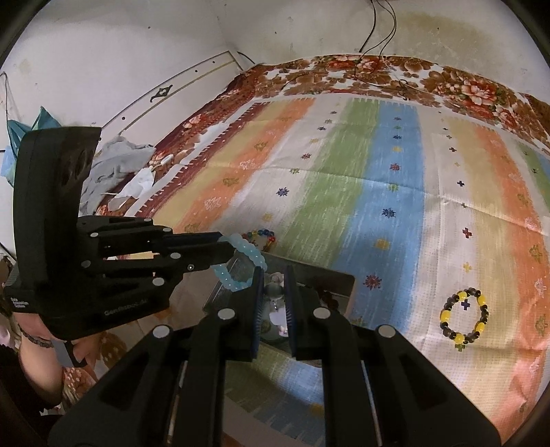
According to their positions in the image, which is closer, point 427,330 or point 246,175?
point 427,330

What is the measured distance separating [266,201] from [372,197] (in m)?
0.191

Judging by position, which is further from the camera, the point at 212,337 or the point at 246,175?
the point at 246,175

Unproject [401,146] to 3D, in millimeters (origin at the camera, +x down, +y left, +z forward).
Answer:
(-168, -281, 386)

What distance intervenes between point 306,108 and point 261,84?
1.525ft

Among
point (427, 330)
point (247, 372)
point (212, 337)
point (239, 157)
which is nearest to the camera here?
point (212, 337)

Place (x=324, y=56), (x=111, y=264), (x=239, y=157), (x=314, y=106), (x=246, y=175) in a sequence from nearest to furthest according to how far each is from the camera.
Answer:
(x=111, y=264) < (x=246, y=175) < (x=239, y=157) < (x=314, y=106) < (x=324, y=56)

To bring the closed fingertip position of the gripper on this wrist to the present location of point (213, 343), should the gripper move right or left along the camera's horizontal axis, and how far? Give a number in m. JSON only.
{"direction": "left", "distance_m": 0.021}

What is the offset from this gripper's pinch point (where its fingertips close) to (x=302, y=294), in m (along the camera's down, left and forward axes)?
(-0.003, -0.012, -0.035)

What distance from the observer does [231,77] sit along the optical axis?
1079mm

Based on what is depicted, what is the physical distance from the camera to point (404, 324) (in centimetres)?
19.4

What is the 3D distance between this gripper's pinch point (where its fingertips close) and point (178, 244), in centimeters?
8.0

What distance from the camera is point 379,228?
29.0 centimetres

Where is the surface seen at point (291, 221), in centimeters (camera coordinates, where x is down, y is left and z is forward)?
(-0.2, -2.7, 34.9)

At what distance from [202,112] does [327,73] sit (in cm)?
62.7

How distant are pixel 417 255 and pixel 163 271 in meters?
0.298

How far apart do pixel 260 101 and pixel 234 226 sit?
0.648 meters

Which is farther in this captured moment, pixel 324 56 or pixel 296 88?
pixel 324 56

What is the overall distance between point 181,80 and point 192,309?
1.148 meters

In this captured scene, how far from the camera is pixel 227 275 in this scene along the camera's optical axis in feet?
0.582

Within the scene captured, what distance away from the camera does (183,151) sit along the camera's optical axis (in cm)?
65.6

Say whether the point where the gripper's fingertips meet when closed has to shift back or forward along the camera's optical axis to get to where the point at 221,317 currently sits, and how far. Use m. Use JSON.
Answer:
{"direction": "back", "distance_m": 0.056}

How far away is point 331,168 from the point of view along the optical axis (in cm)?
40.1

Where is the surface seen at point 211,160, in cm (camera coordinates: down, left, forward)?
(-17.4, 17.8, 55.8)

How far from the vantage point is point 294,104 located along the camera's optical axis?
2.173 ft

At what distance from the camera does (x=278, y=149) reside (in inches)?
19.38

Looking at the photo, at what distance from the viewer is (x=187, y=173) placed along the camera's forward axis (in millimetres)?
551
